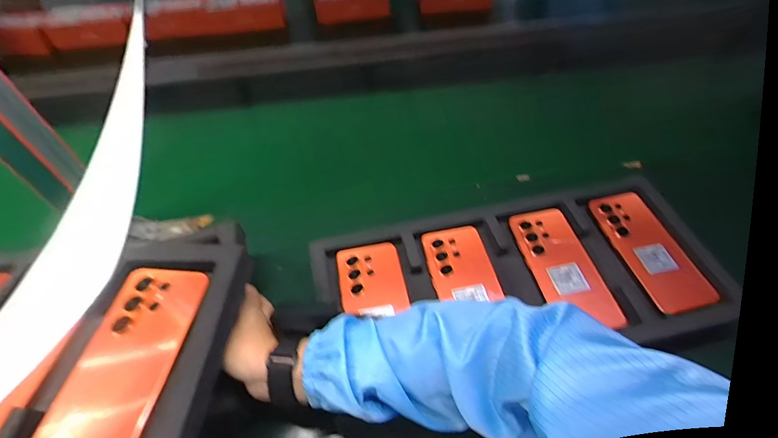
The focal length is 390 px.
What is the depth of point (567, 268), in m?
0.500
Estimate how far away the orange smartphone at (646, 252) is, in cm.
52.7
